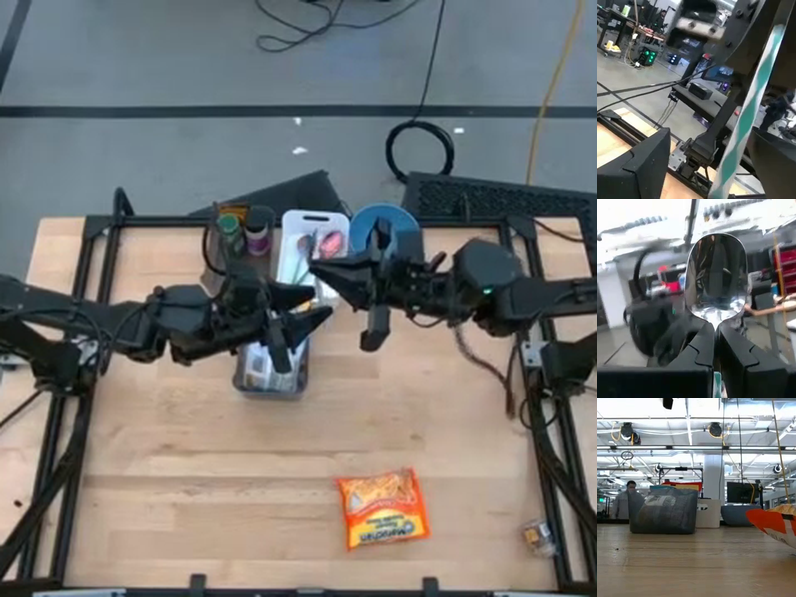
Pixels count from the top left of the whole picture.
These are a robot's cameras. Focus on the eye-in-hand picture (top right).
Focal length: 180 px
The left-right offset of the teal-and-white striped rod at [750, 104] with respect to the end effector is 2 centimeters right.
